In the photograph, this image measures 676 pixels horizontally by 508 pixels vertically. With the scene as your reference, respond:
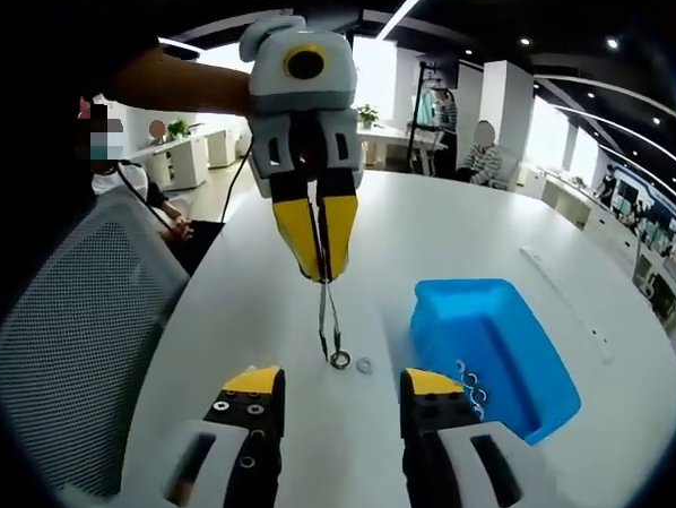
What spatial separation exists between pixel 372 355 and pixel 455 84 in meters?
1.899

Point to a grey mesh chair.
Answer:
[84, 337]

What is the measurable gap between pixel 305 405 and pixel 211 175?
396.8 cm

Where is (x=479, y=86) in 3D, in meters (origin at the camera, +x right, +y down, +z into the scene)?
(2.508, -3.070, 2.945)

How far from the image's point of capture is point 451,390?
0.076 metres

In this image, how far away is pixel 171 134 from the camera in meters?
2.606

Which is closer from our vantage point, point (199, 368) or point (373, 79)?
point (199, 368)

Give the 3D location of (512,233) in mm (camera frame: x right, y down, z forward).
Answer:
(401, -52, 443)

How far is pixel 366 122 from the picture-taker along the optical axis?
2768mm

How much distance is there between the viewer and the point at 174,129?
2591 mm

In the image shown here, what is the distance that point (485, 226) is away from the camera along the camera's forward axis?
456mm

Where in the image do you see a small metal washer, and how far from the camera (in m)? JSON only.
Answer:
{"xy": [340, 359], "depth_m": 0.196}

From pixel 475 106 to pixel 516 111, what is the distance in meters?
0.777

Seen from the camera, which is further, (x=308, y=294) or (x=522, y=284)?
(x=522, y=284)

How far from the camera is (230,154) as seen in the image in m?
3.631

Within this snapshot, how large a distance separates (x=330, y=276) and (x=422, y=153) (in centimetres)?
237.5

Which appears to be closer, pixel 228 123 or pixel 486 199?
pixel 486 199

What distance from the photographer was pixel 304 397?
0.537 ft

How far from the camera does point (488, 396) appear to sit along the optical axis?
0.154m
